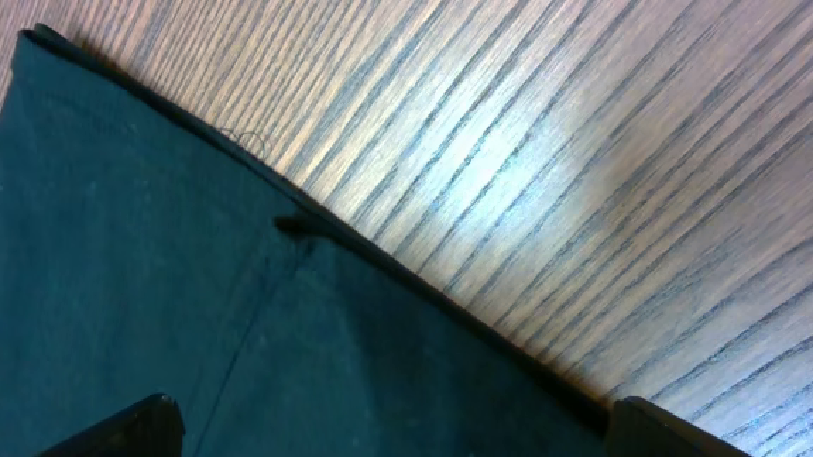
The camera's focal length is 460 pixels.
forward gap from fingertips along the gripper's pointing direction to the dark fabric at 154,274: 10.1 cm
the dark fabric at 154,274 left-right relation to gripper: left
